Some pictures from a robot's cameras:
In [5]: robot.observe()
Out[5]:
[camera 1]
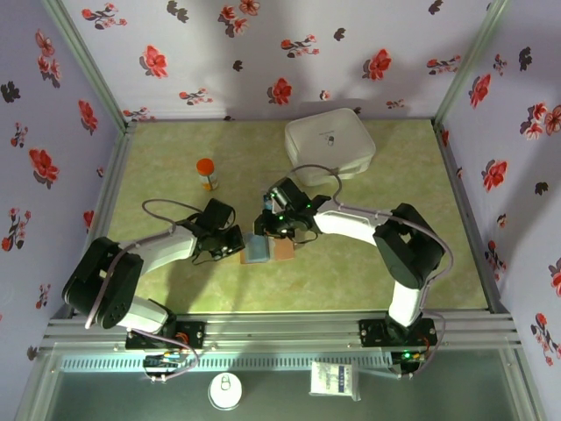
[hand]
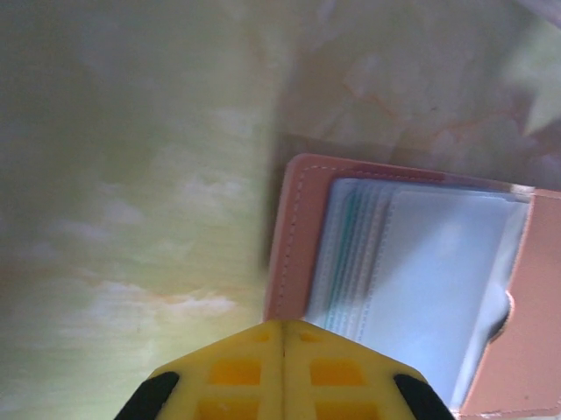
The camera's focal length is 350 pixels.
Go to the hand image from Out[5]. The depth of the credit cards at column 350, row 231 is 9 centimetres.
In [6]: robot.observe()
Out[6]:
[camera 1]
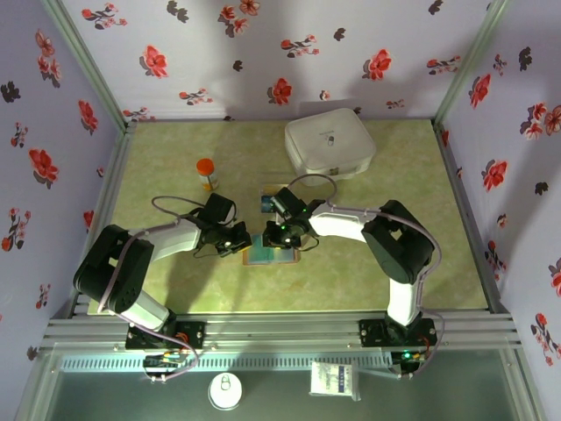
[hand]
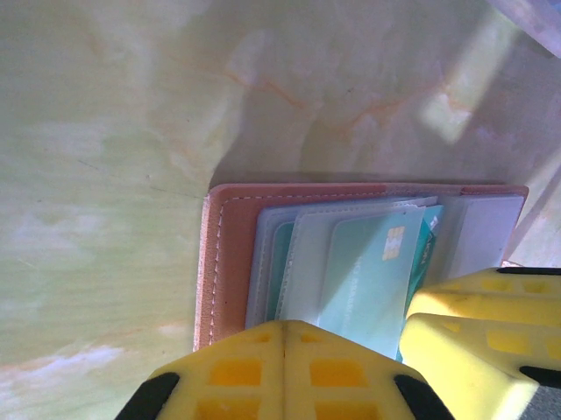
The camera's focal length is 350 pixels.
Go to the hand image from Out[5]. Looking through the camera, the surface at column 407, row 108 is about 10 centimetres away.
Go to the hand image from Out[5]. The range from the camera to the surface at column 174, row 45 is 7 centimetres.
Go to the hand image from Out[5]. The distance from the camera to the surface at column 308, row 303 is 10 centimetres.
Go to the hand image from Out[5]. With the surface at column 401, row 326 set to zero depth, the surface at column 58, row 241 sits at -4 centimetres.
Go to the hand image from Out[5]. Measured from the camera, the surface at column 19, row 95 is 6 centimetres away.
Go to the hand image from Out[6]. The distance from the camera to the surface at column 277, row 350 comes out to 7 centimetres.
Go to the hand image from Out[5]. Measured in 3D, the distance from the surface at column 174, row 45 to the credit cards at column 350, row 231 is 6 centimetres.
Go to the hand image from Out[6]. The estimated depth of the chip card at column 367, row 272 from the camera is 11 centimetres.
